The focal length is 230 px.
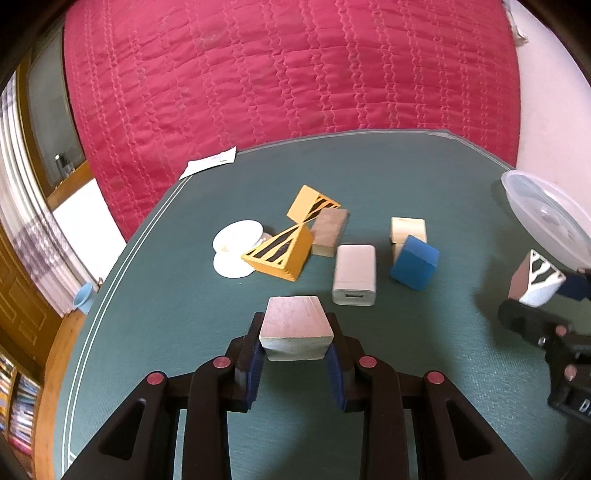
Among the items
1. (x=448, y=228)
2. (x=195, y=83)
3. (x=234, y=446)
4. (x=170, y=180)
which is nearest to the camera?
(x=234, y=446)

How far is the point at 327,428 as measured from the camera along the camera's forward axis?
0.324 ft

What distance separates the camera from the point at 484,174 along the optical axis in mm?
278

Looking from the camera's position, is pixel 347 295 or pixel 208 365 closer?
pixel 208 365

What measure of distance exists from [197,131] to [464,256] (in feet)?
2.202

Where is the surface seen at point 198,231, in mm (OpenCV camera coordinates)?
(-128, -36, 276)

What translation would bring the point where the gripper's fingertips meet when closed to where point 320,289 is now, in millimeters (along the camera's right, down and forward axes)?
(18, -12, 43)

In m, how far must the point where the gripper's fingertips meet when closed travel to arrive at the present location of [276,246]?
0.062

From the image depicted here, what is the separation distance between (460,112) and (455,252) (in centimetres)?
69.9

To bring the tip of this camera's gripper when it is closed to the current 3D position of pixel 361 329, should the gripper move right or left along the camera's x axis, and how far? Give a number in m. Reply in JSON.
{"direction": "right", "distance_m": 0.043}

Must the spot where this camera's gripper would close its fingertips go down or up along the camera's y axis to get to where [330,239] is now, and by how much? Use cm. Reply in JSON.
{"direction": "up", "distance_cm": 5.2}

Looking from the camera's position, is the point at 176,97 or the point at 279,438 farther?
the point at 176,97

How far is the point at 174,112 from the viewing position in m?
0.482

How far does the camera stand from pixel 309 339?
0.089 meters

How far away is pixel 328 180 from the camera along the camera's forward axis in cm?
31.5

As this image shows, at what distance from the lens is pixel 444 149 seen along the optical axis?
1.231 ft

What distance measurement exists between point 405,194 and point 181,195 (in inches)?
15.69

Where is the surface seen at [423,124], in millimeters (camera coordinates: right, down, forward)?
(393, -420, 535)

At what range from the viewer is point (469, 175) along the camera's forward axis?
279 mm

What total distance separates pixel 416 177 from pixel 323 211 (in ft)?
0.588

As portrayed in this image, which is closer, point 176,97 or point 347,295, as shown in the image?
point 347,295

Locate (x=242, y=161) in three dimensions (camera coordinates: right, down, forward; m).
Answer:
(-0.122, -0.220, 0.469)

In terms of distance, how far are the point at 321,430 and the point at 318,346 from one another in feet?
0.189

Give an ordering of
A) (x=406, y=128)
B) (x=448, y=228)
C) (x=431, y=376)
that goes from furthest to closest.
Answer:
(x=406, y=128) → (x=448, y=228) → (x=431, y=376)

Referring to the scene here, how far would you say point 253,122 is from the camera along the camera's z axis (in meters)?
0.532

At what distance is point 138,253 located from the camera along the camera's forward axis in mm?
270

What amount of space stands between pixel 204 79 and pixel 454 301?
0.705 metres
